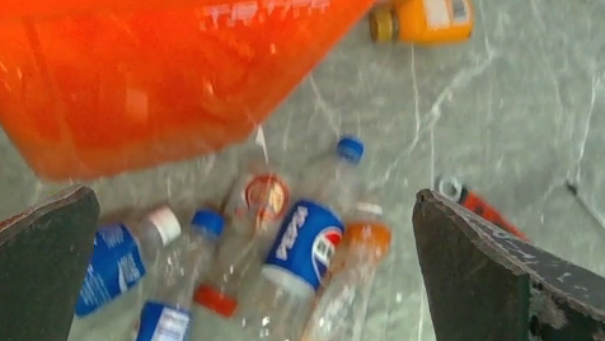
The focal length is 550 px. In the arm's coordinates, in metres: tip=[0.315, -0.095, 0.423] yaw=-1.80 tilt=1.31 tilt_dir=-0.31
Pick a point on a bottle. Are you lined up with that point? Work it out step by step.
Bottle: at (275, 307)
Going straight down, the gripper lands at: (144, 316)
Error right in the image ~ 0.117 m
Error up in the image ~ 0.013 m
Image right, in the arm's axes = (cos(yaw), sin(yaw)) = (cos(-1.80), sin(-1.80)) = (-0.227, -0.974)
Image up, in the arm's axes = (-sin(yaw), cos(yaw)) = (0.974, -0.227)
Move = error right * image right + error up * image up = 0.117 * (-0.227, -0.974) + 0.013 * (0.974, -0.227) = (-0.014, -0.117) m
Target = tip + move = (0.315, -0.095) + (-0.014, -0.117) = (0.301, -0.212) m
Distance to move = sqrt((-0.014)**2 + (-0.117)**2) = 0.118 m
Lined up (within 0.02 m)? 0.118 >= 0.02, so no
